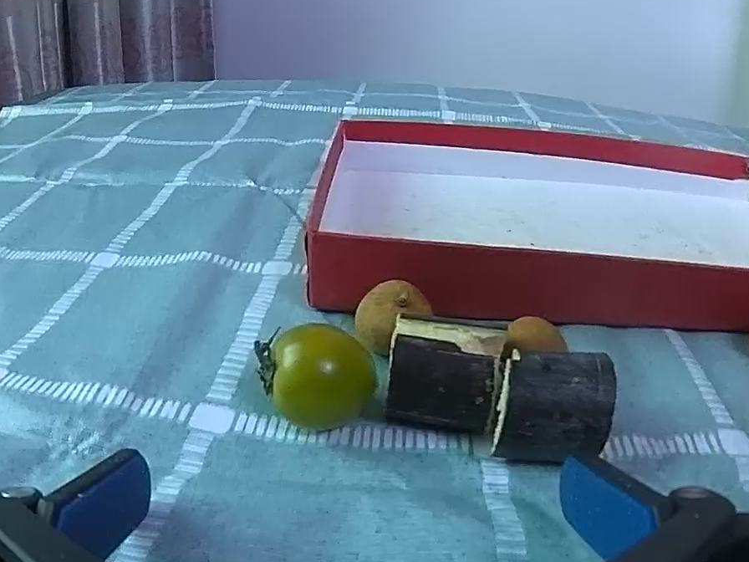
the depth move for the red box at (571, 228) to reach the green tomato at (320, 380), relative to the camera, is closer
The answer for where the green tomato at (320, 380) is vertically in the image relative to the red box at (571, 228) is down.
The red box at (571, 228) is placed, relative to the green tomato at (320, 380), to the right in this shot.
